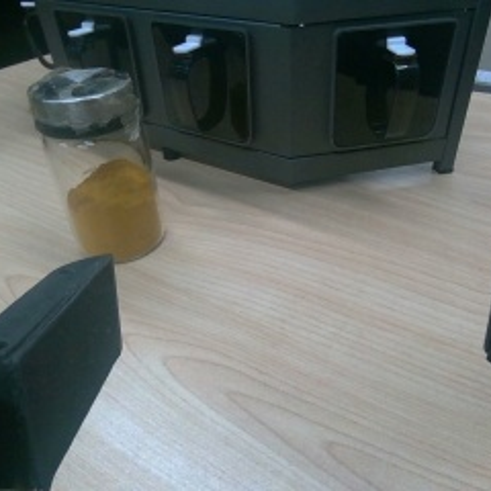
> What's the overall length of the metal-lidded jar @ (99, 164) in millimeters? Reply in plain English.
I make the metal-lidded jar @ (99, 164) about 118 millimeters.
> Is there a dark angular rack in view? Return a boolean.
True
